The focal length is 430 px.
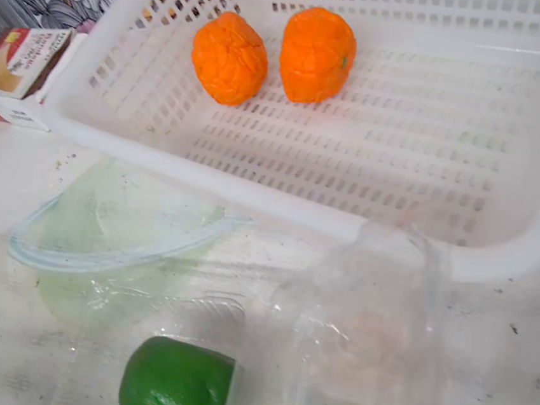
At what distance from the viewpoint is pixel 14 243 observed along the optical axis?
425 millimetres

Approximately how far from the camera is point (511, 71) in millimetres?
343

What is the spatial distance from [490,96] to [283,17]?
0.215 meters

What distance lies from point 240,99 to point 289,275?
166mm

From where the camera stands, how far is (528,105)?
1.064 ft

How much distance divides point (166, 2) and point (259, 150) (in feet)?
0.471

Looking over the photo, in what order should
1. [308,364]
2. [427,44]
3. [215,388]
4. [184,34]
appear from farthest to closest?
[184,34], [427,44], [308,364], [215,388]

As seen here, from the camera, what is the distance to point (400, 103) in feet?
1.182

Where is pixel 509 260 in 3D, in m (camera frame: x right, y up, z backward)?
(0.095, -0.022, -0.168)

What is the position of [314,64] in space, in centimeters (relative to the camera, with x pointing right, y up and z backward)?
(3.4, 9.5, -35.0)

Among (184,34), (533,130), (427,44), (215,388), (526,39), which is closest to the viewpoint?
(215,388)

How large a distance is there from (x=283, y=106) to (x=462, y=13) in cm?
15.5

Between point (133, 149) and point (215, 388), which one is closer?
point (215, 388)

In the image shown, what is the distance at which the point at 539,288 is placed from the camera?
0.253 metres

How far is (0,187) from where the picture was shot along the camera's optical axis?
1.582 ft

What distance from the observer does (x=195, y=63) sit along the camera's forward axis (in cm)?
39.2

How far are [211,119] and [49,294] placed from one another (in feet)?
0.686

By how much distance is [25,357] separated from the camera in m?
0.343

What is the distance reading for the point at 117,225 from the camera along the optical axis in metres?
0.393

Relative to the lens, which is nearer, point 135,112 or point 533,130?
point 533,130

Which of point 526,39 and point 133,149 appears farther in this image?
point 526,39

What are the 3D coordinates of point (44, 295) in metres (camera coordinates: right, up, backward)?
(-0.202, -0.079, -0.374)

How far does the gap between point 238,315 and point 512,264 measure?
190 millimetres
